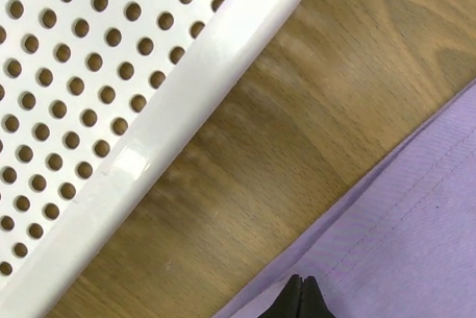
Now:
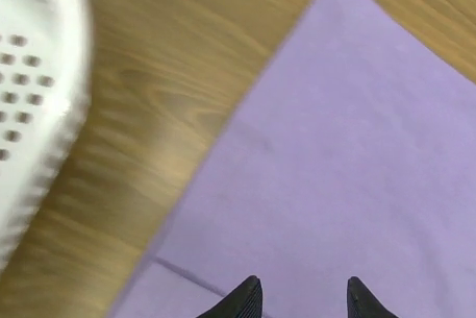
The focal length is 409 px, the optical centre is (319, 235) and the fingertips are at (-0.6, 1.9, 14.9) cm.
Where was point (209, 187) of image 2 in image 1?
[418, 168]
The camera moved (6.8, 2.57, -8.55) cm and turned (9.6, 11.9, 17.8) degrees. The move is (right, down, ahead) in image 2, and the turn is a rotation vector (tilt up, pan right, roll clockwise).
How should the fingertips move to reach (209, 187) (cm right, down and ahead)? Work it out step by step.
Match in image 1: (418, 168)
Lens distortion: small
With the camera's turn undone = (418, 168) rotated by (-9.6, -11.9, -17.8) degrees = (318, 224)
Parallax in x = 318 - 209 = 109 px
Pixels from centre = 318 - 319 = -1 px
Depth = (focal length × move right - pixels from centre × move ahead) / parallax = (409 × 6.8 - (-1) × (-8.55)) / 109 = (2781.2 - 8.55) / 109 = 2772.65 / 109 = 25.4 cm
Right of the camera = (x - centre x) × depth / focal length = (209 - 319) × 25.4 / 409 = -6.8 cm
Down from the camera = (y - centre y) × depth / focal length = (187 - 235) × 25.4 / 409 = -3.0 cm
Offset = (right, down, depth) - fingertips = (-6.8, -3.0, 25.4) - (-0.6, 1.9, 14.9) = (-6.2, -4.9, 10.5) cm
If I closed now, would that point be between the fingertips? no
